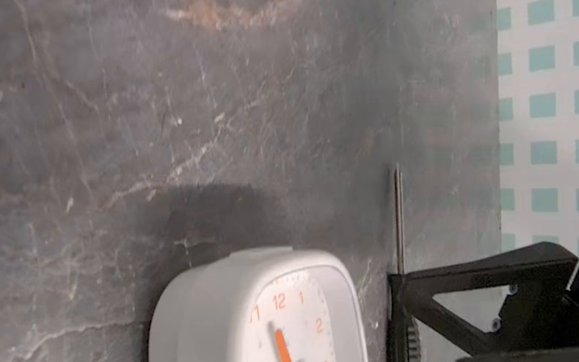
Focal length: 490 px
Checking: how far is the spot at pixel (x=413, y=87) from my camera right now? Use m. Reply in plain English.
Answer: The z-distance from the camera to the spot at pixel (x=413, y=87) is 0.406 metres.
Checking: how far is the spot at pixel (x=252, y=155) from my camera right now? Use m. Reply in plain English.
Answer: The z-distance from the camera to the spot at pixel (x=252, y=155) is 0.219 metres.
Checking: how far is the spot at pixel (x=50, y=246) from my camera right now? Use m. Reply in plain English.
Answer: The z-distance from the camera to the spot at pixel (x=50, y=246) is 0.131 metres.
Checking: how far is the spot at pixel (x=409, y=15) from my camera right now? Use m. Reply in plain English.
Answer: The z-distance from the camera to the spot at pixel (x=409, y=15) is 0.405 metres.
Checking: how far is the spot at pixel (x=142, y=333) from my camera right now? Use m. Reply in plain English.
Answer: The z-distance from the camera to the spot at pixel (x=142, y=333) is 0.161 metres.
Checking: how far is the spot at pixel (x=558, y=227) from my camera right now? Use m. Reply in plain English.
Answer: The z-distance from the camera to the spot at pixel (x=558, y=227) is 0.735 metres.
